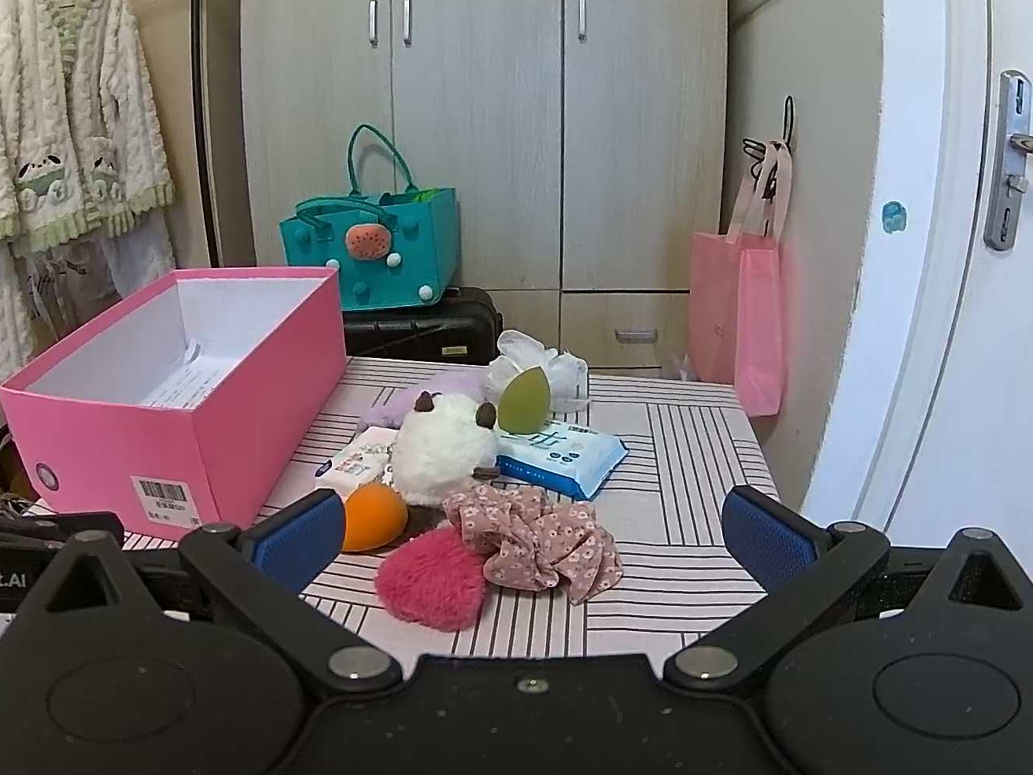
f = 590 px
<question>Which direction, right or left as seen by the camera, moves the pink tote horizontally farther from the white plush?</question>
<answer>right</answer>
<question>If the pink tote is towed to the left on screen, is it being pulled toward the green sponge near column 525, row 406?</question>
<answer>yes</answer>
